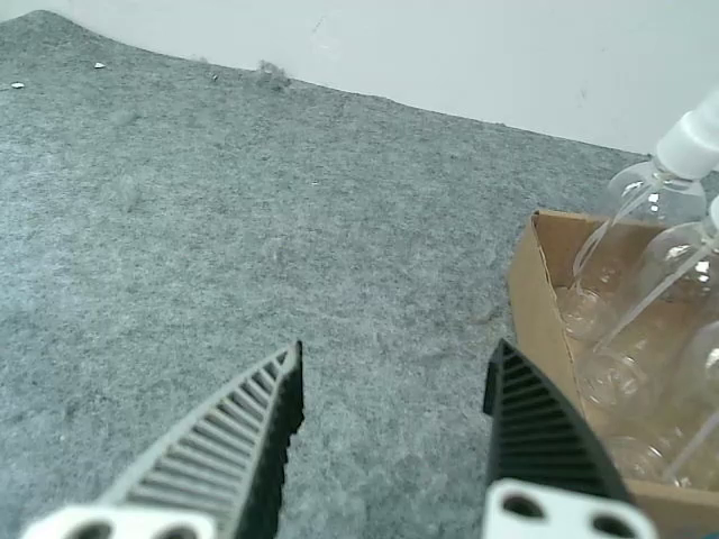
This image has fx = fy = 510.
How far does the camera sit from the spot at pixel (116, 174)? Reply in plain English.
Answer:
The spot at pixel (116, 174) appears at a camera distance of 11.3 in.
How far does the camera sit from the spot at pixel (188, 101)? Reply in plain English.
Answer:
The spot at pixel (188, 101) appears at a camera distance of 13.2 in.
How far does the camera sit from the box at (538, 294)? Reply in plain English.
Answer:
The box at (538, 294) appears at a camera distance of 9.0 in.
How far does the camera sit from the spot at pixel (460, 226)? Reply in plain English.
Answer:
The spot at pixel (460, 226) appears at a camera distance of 11.1 in.
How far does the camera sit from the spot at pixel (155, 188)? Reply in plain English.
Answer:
The spot at pixel (155, 188) appears at a camera distance of 11.1 in.
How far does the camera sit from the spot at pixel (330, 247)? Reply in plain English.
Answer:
The spot at pixel (330, 247) appears at a camera distance of 10.4 in.
